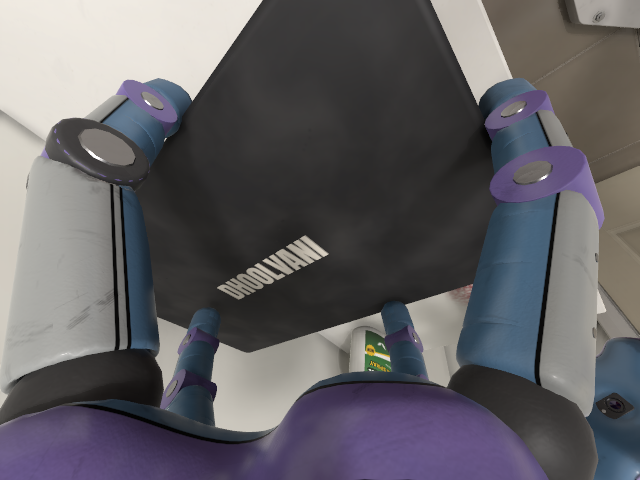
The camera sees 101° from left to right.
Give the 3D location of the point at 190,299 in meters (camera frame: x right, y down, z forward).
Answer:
(-0.119, 0.055, 0.242)

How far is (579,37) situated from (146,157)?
47.07 inches

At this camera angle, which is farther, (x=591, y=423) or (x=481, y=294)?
(x=591, y=423)

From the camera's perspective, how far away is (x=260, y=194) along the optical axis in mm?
146

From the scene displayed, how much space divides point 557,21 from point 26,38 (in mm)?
1157

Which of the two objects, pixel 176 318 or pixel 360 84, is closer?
pixel 360 84

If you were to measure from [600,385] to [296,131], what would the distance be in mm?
319

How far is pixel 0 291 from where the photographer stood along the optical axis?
244 mm

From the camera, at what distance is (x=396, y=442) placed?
0.084ft

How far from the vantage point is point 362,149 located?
12.2 centimetres

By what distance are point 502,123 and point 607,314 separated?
1.026m

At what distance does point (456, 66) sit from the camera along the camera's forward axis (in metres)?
0.095

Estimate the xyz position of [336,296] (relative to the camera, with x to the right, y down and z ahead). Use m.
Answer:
(0.014, 0.047, 0.217)

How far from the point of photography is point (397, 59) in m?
0.095

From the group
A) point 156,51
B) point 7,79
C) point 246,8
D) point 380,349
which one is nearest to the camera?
point 246,8

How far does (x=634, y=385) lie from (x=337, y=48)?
1.075 ft

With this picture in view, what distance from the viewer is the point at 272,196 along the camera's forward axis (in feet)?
0.479

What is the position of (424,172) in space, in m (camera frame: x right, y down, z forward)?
(0.051, -0.033, 0.128)

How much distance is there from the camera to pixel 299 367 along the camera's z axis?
18.17 inches

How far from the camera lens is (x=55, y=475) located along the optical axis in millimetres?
31

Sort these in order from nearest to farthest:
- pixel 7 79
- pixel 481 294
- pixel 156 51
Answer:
pixel 481 294 < pixel 156 51 < pixel 7 79

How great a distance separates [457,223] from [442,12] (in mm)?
161

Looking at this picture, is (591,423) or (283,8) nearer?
(283,8)
